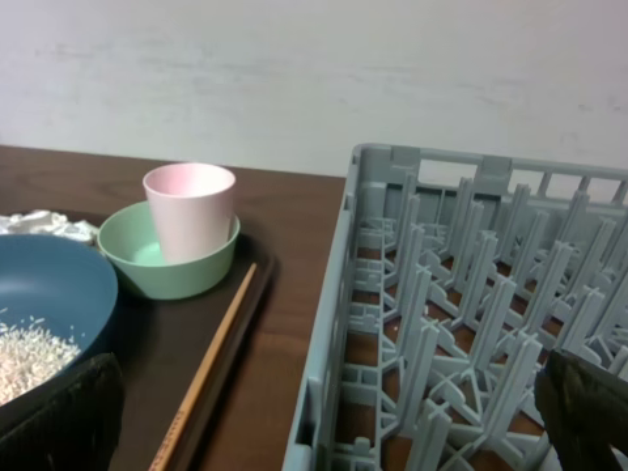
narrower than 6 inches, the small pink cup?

yep

